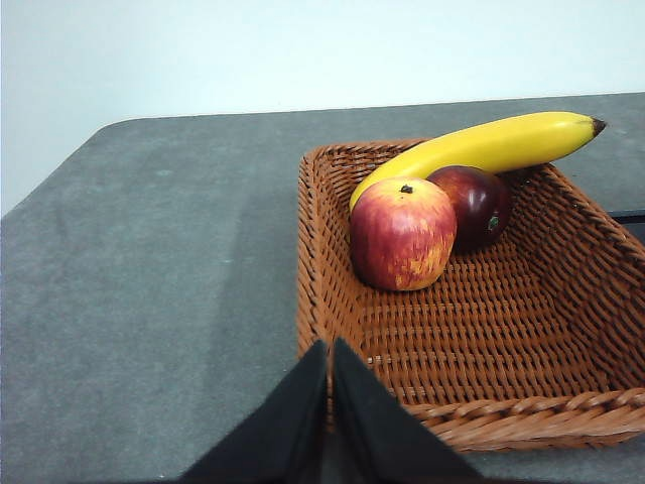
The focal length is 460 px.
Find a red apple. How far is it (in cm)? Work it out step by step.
Position in the image: (404, 221)
Edges: (403, 177), (403, 289)
Size in pixels = 289 - 177 = 112 px
Real size ≈ 7.4 cm
Depth = focal length * real size / size in pixels = 460 * 7.4 / 112 = 30.4 cm
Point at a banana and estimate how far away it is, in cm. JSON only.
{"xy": [536, 138], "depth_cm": 33.5}
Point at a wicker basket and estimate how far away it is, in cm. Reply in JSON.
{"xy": [518, 353], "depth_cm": 26.7}
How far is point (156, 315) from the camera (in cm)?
31.4
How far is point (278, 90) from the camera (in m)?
0.681
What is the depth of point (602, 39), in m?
0.693
